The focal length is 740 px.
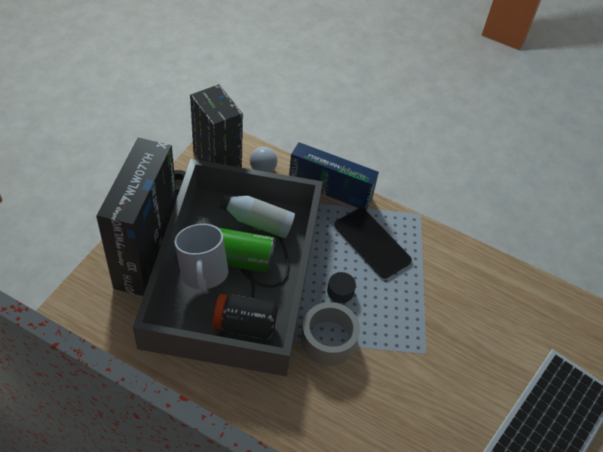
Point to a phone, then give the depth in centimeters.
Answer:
[373, 242], 143.5 centimeters

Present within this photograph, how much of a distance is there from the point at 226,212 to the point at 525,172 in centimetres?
165.1

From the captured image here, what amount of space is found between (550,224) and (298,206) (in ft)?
4.765

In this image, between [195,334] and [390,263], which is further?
[390,263]

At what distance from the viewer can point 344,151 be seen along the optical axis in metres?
2.768

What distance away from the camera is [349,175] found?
1436mm

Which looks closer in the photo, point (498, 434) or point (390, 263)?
point (498, 434)

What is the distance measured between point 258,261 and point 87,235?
1.282 m

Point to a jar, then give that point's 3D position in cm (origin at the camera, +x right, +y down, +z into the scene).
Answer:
(245,316), at (-9.4, 15.1, 124.8)

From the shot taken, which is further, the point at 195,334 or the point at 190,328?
the point at 190,328

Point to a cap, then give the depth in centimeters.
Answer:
[341,287], 134.4 centimeters

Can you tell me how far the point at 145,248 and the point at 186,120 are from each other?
1616 millimetres

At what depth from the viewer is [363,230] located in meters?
1.452

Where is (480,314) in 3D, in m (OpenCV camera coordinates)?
(0.329, 0.163, 1.365)

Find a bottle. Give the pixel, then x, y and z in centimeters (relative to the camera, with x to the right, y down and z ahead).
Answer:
[258,214], at (-7.9, -2.2, 138.4)

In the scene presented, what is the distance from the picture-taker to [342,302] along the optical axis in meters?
1.356

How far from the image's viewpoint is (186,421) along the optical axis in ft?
2.140

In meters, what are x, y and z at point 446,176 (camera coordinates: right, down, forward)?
(0.534, -0.182, 2.732)

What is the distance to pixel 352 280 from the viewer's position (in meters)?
1.354

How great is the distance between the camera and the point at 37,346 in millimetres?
713

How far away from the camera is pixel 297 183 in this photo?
1429 millimetres
